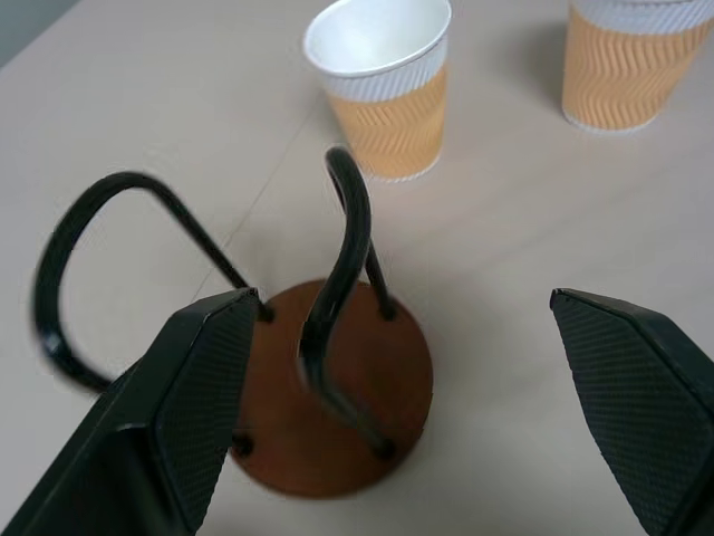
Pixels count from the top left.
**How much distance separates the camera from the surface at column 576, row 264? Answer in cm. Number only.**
22.2

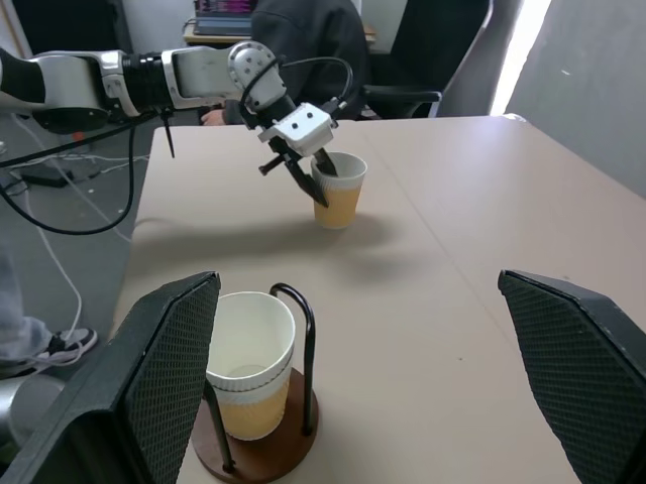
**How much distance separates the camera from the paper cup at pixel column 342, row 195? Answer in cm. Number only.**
49.9

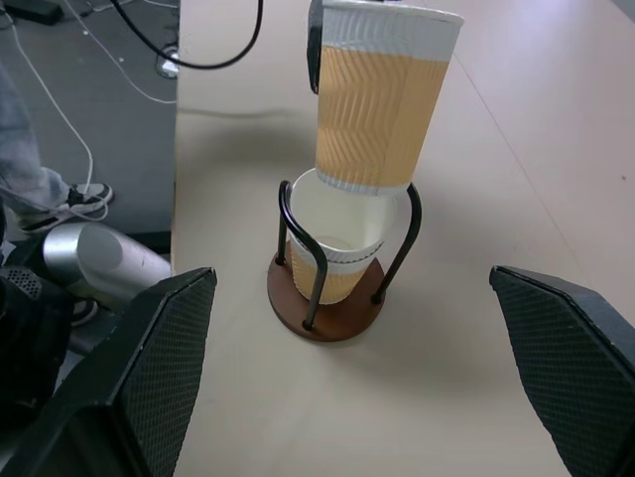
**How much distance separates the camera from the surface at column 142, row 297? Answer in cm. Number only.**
7.8

